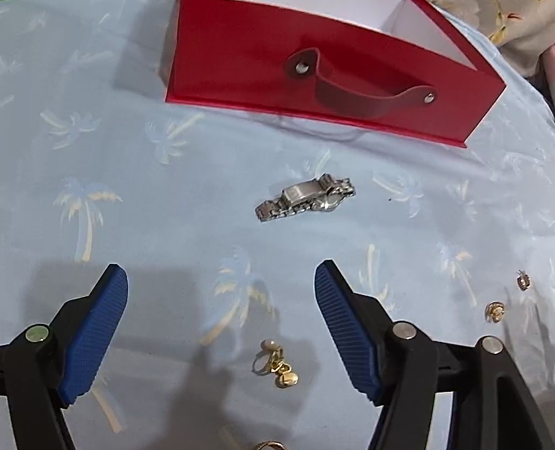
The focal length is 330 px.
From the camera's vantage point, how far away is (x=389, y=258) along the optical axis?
0.217 meters

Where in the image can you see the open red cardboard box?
(316, 67)

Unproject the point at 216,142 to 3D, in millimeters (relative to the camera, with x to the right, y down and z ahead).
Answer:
(-43, -58, 226)

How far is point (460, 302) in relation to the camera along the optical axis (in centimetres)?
21.5

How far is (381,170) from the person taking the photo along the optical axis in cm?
26.2

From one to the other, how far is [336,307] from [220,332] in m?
0.080

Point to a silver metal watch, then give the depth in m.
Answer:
(306, 196), 0.209 m

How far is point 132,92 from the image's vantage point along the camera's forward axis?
23.1 centimetres

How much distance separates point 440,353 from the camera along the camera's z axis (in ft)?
0.264

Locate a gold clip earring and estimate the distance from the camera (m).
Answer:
[275,364], 0.159 m

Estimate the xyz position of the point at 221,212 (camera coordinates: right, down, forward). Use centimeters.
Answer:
(-3.4, -0.7, 19.8)

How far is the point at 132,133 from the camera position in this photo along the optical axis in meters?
0.210

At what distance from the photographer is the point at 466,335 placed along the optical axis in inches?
7.93

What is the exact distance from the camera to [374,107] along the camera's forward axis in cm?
23.1

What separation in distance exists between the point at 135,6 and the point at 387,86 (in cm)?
31.2

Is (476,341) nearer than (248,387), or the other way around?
(248,387)

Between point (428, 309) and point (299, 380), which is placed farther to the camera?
point (428, 309)

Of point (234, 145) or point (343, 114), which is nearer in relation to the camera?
point (234, 145)

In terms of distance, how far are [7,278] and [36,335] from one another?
109mm

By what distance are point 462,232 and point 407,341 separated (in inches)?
8.52
